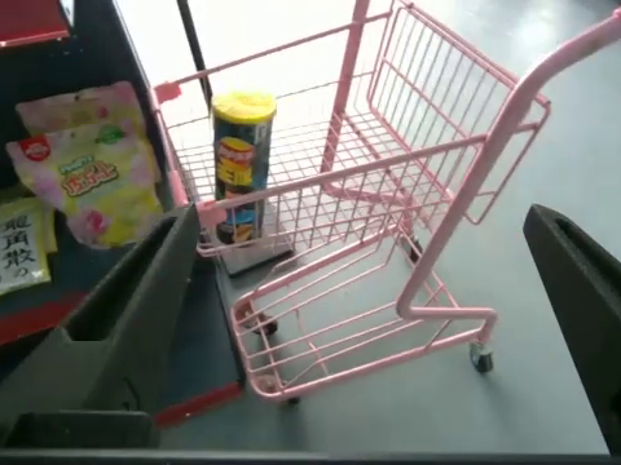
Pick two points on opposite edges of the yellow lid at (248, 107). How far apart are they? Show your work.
True size ≈ 6.5 cm
Opposite edges: (214, 107), (276, 107)
Size in pixels = 276 − 214 = 62 px
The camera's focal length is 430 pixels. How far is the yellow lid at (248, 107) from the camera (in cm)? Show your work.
Distance from the camera = focal length × true size / size in pixels = 430 × 6.5 / 62 = 45.1 cm
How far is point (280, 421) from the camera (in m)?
1.10
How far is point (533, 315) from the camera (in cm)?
131.4
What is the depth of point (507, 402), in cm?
114.7
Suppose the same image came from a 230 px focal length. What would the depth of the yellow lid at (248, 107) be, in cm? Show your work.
Distance from the camera = focal length × true size / size in pixels = 230 × 6.5 / 62 = 24.1 cm
